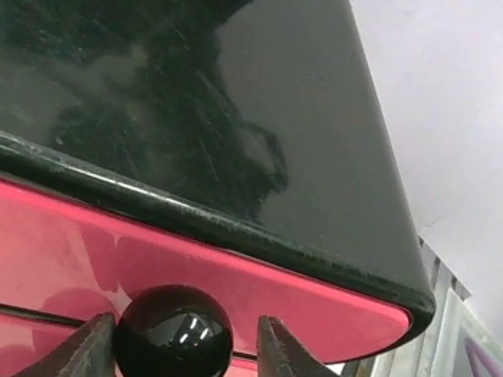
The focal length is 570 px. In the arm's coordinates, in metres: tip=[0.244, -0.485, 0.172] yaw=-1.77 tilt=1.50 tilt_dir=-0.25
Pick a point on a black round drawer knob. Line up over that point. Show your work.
Black round drawer knob: at (174, 341)
Going straight down, the gripper lands at: (186, 328)
Error right in the image ≈ -0.010 m
Error up in the image ≈ -0.011 m
Image right, in the arm's axes = (cos(yaw), sin(yaw)) = (cos(-1.77), sin(-1.77)) = (-0.198, -0.980)
Image up, in the arm's axes = (-sin(yaw), cos(yaw)) = (0.980, -0.198)
Move = error right × image right + error up × image up = -0.010 × (-0.198, -0.980) + (-0.011) × (0.980, -0.198) = (-0.009, 0.012) m
New position = tip + move = (0.244, -0.485) + (-0.009, 0.012) = (0.235, -0.473) m
Distance to move = √((-0.009)² + 0.012²) = 0.015 m
Already lined up (within 0.02 m)? 0.015 < 0.02, so yes
